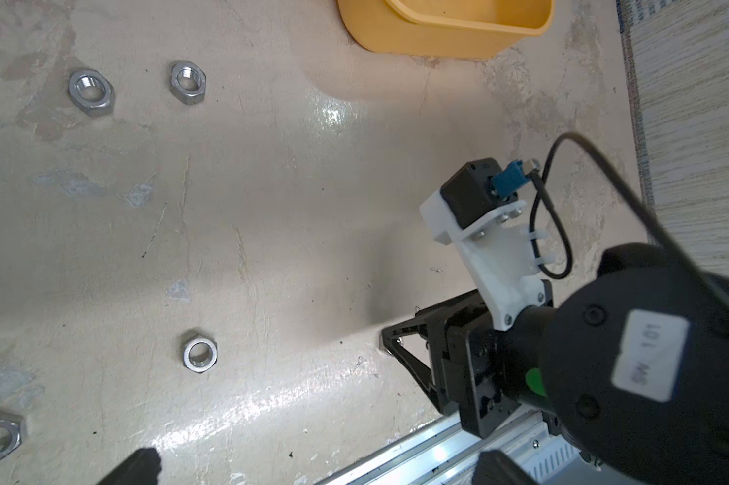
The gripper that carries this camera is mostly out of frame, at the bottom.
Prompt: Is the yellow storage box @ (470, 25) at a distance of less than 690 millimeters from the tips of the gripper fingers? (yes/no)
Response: yes

